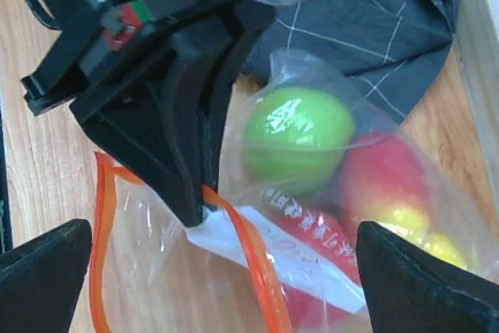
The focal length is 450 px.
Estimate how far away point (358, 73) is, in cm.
39.2
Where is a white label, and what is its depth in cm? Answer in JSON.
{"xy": [304, 270], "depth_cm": 24.4}
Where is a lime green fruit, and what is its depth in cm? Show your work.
Position in the image: (299, 131)
Endpoints: (273, 184), (319, 91)
Size in the image = √((319 - 273)² + (184 - 91)²) = 104 px
Real size ≈ 7.2 cm
Depth = focal length · real size / size in the image = 450 · 7.2 / 104 = 31.2 cm
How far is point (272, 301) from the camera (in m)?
0.19
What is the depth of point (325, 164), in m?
0.30
